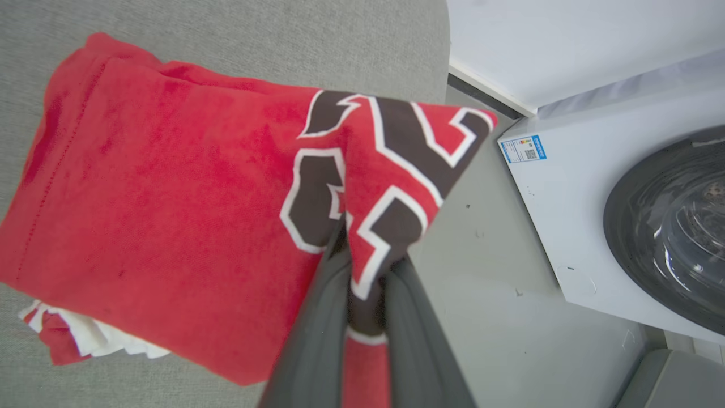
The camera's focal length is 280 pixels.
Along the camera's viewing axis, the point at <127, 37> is 159 mm out.
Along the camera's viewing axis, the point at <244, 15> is 190 mm out.
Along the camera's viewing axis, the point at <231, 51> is 185 mm out.
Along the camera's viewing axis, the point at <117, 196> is 122 mm out.
